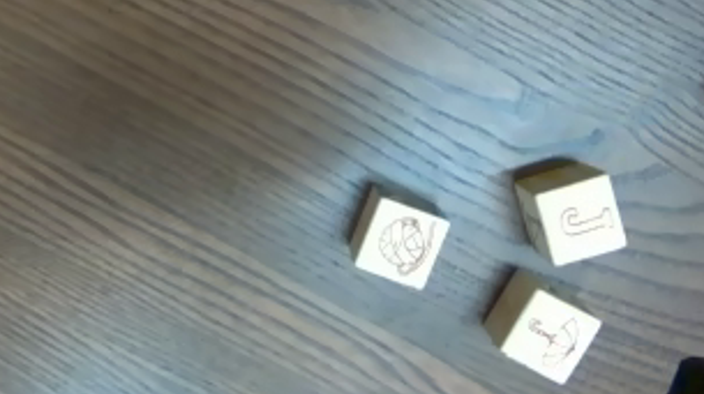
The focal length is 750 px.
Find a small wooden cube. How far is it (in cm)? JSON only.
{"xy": [566, 194], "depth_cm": 28.9}
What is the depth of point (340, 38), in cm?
31.6
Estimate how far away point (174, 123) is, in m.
0.324
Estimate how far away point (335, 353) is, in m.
0.333
